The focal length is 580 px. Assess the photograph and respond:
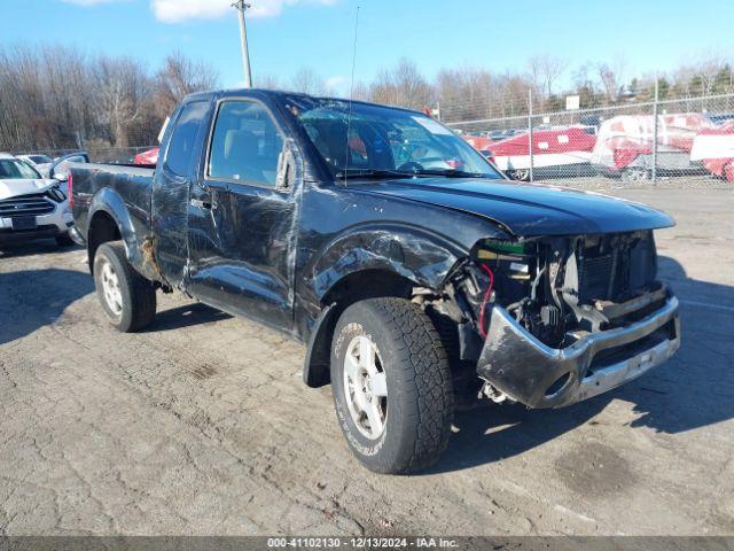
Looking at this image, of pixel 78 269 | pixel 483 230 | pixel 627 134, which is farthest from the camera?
pixel 627 134

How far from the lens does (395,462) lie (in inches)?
111

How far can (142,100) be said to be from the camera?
5147 cm

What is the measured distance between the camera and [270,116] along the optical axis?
361 cm

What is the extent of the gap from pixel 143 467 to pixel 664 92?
2546 centimetres

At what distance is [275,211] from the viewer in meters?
3.44

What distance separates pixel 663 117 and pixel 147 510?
640 inches

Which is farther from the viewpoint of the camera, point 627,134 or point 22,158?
point 627,134

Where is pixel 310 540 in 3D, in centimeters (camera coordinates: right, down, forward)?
(-24, 114, 251)

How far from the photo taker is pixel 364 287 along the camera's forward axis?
3.22 meters

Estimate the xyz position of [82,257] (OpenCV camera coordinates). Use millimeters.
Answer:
(-4559, -284, 9352)

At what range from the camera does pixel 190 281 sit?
4.25 meters

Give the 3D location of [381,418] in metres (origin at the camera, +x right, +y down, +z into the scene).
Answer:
(0.07, 0.73, 2.97)

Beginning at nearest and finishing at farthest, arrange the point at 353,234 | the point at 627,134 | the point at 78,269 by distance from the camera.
the point at 353,234, the point at 78,269, the point at 627,134

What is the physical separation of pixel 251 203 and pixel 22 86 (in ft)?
177

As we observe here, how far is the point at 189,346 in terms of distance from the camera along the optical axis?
16.3ft

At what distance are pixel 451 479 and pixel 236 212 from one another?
2031 millimetres

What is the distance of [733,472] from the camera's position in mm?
2965

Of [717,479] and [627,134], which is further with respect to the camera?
[627,134]

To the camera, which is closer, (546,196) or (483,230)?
(483,230)

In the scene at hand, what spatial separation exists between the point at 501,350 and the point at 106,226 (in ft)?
14.8

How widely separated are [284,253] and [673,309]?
217 centimetres

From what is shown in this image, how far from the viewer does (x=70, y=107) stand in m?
49.4
